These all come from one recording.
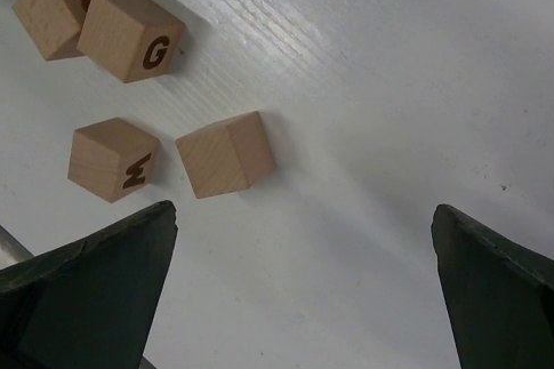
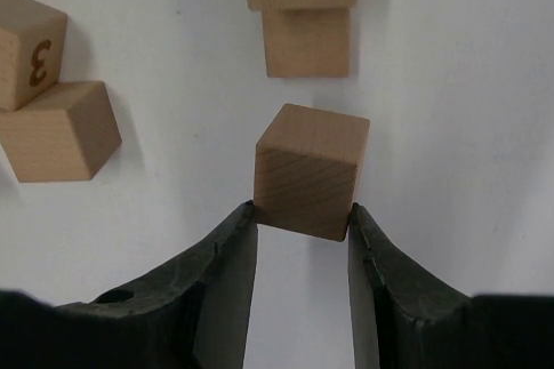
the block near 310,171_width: 3 cm.
